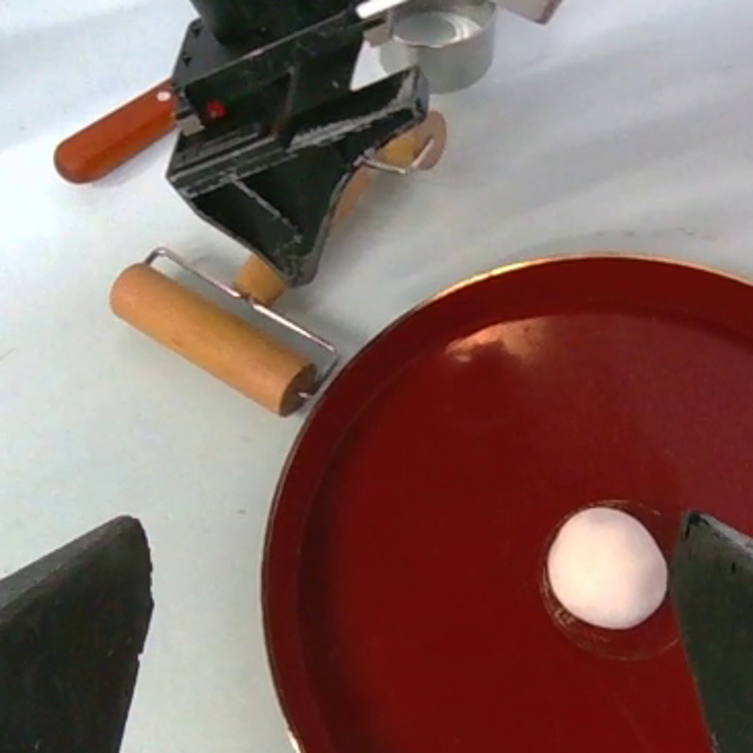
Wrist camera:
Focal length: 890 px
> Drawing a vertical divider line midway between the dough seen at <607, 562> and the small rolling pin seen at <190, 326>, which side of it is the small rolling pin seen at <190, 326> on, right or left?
left
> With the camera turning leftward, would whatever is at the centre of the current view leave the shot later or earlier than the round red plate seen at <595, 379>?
later
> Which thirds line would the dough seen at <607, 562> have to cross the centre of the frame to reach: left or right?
left
